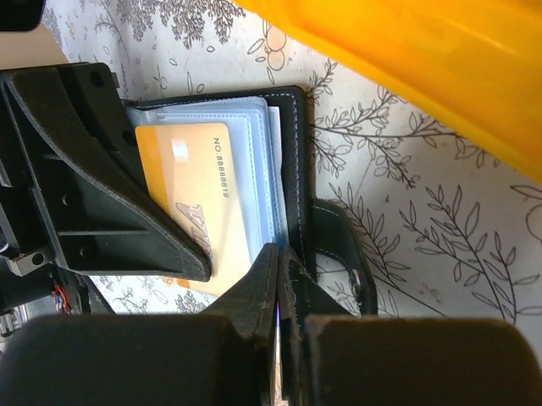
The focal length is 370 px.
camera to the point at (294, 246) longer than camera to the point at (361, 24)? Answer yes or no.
Yes.

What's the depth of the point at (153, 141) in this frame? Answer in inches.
Around 6.6 inches.

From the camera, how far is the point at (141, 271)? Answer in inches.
Around 7.3 inches.

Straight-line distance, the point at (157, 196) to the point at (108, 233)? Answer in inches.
Around 1.2 inches.

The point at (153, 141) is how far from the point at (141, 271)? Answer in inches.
Around 2.6 inches.

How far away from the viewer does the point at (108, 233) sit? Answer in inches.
Around 7.1 inches.

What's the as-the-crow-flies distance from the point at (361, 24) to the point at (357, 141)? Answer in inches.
Around 2.1 inches.

